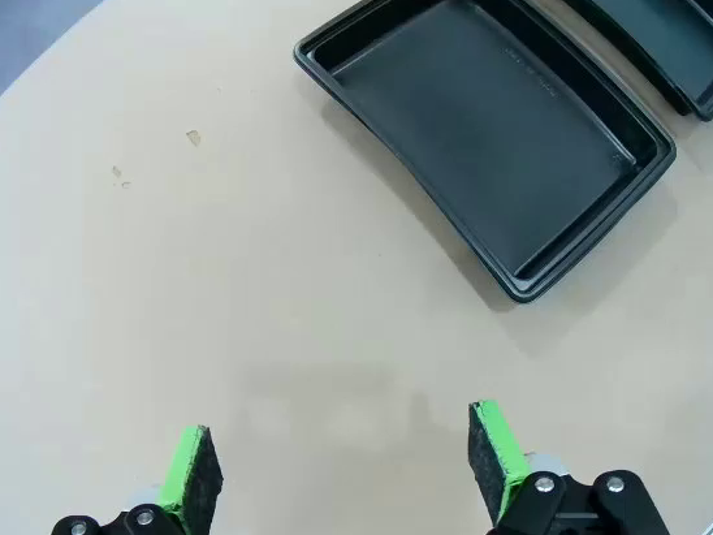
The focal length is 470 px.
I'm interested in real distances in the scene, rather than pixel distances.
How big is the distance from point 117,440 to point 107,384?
35mm

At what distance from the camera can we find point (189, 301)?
259 millimetres

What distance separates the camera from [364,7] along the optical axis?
251mm

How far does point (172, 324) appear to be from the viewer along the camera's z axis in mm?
258

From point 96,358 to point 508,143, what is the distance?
28.1 centimetres

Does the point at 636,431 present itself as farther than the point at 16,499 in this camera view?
No

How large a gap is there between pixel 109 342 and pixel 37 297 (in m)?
0.072

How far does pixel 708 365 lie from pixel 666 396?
3.7 cm

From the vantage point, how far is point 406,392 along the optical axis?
241 millimetres

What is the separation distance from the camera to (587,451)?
22.6 cm

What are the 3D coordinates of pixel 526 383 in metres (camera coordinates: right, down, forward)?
(0.091, 0.062, 0.236)

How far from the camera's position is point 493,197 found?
0.253 m

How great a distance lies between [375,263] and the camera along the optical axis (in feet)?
0.834

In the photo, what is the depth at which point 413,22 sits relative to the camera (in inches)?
10.90

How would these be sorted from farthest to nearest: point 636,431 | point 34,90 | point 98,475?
point 34,90 → point 98,475 → point 636,431

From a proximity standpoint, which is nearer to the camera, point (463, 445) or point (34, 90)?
point (463, 445)

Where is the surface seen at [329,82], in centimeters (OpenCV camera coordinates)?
(-1.4, -10.0, 24.0)

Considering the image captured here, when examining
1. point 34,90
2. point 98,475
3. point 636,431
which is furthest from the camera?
point 34,90

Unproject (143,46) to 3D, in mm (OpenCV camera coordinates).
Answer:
(-156, -165, 297)

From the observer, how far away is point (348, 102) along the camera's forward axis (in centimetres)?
23.7

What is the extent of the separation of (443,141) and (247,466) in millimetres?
215

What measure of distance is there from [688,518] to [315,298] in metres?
0.272

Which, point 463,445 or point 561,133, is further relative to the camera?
point 561,133
